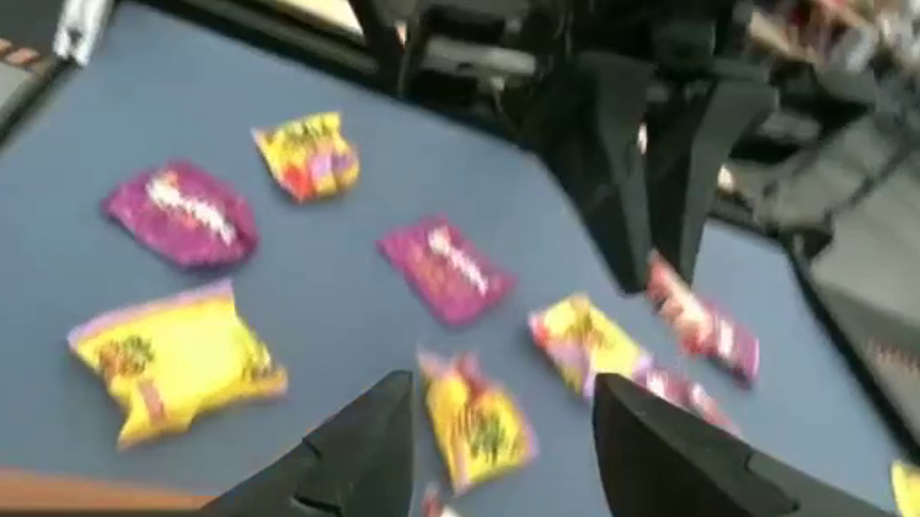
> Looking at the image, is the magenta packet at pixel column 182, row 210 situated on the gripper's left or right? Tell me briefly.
Hmm, left.
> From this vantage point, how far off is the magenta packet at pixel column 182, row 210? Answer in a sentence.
The magenta packet at pixel column 182, row 210 sits about 330 mm away.
